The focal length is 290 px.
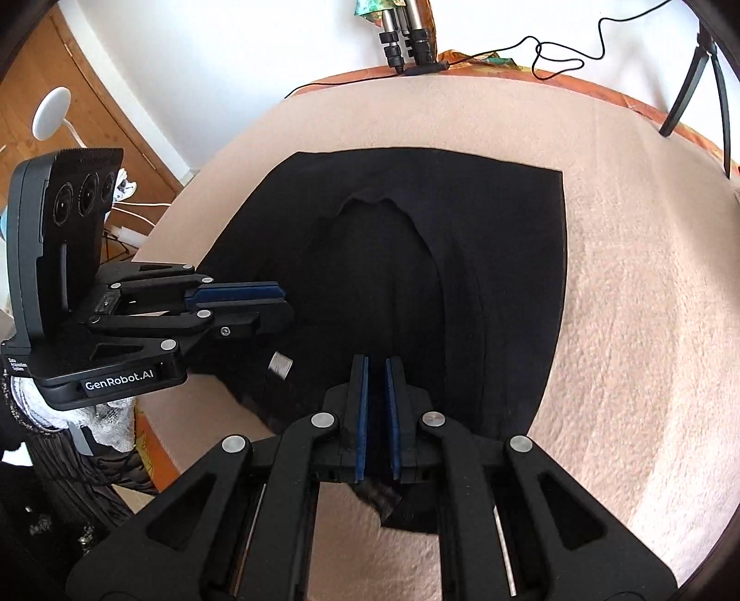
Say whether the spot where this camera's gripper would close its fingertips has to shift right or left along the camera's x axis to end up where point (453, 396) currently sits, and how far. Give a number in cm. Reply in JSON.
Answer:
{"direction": "right", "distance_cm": 3.7}

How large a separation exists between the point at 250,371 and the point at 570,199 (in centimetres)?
25.3

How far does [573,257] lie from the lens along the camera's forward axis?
0.477 ft

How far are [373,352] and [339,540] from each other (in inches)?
4.28

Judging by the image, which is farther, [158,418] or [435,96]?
[435,96]

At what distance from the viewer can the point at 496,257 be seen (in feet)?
0.49

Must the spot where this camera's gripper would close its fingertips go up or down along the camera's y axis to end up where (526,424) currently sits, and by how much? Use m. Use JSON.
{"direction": "down", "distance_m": 0.024}

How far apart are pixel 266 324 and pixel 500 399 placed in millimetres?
133

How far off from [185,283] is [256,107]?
2.761 feet

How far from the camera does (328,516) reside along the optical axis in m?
0.12

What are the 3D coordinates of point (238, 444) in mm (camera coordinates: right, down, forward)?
(-36, 41, 65)

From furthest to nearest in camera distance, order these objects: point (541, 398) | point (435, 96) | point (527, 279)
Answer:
point (435, 96), point (527, 279), point (541, 398)

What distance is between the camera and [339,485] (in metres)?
0.12

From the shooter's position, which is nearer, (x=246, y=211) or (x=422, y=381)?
(x=422, y=381)

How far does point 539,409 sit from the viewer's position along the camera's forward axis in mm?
117

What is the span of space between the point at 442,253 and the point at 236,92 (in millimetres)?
939

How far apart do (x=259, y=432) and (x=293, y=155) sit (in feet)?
0.87

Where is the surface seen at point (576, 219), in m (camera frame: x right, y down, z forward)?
(0.142, -0.054, 0.155)

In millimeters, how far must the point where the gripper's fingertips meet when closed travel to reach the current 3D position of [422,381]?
24

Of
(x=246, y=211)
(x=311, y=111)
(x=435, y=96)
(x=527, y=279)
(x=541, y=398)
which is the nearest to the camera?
(x=541, y=398)

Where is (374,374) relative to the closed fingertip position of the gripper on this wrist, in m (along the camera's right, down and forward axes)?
(0.001, 0.003, 0.012)

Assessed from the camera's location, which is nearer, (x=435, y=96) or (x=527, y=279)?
(x=527, y=279)

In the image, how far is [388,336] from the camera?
14.9cm

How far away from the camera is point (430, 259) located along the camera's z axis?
0.527ft

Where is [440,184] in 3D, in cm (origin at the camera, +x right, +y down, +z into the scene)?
(5.0, -8.0, 19.0)

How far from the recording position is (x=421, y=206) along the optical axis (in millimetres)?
180

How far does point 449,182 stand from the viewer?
18.9 centimetres
